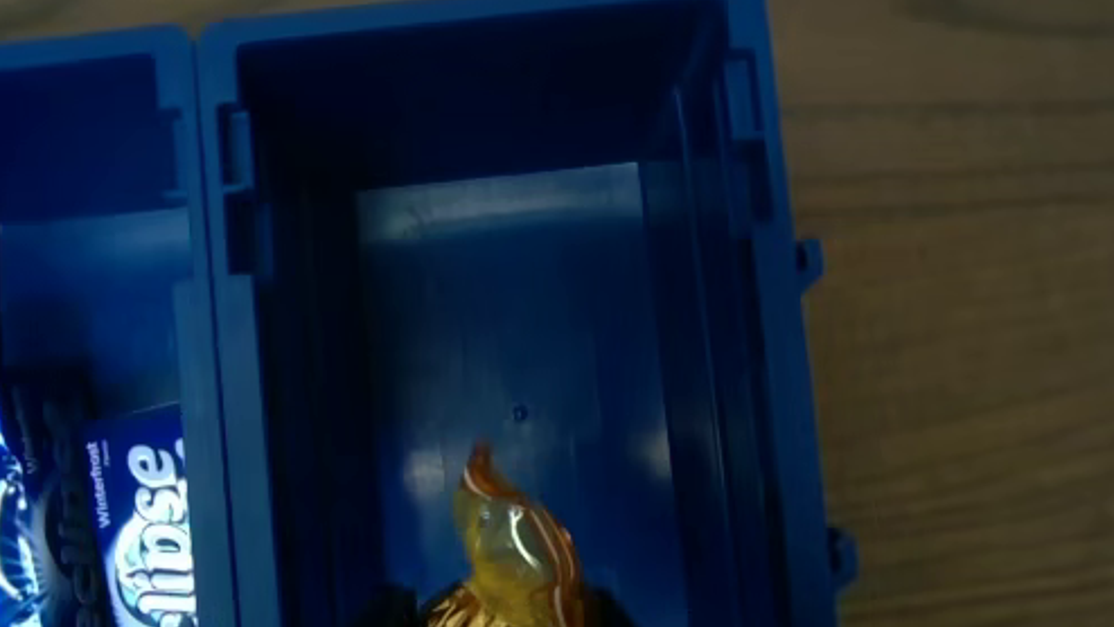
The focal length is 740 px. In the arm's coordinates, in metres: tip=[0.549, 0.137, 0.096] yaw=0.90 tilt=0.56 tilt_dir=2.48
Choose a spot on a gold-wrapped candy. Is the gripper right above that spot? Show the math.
Gold-wrapped candy: at (513, 558)
Where the gripper would land: (510, 590)
Offset right in the image: about 0.001 m
Offset up in the image: about 0.008 m
Image right, in the arm's axes = (cos(yaw), sin(yaw)) = (cos(0.90), sin(0.90)) = (0.622, 0.783)
Image up, in the arm's axes = (-sin(yaw), cos(yaw)) = (-0.783, 0.622)
Move = offset right * image right + offset up * image up = 0.001 * (0.622, 0.783) + 0.008 * (-0.783, 0.622) = (-0.006, 0.006) m
Goal = tip + move = (0.549, 0.137) + (-0.006, 0.006) = (0.543, 0.143) m
Length of the move = sqrt((-0.006)^2 + 0.006^2) = 0.008 m
Lined up (within 0.02 m)? 0.008 < 0.02, so yes
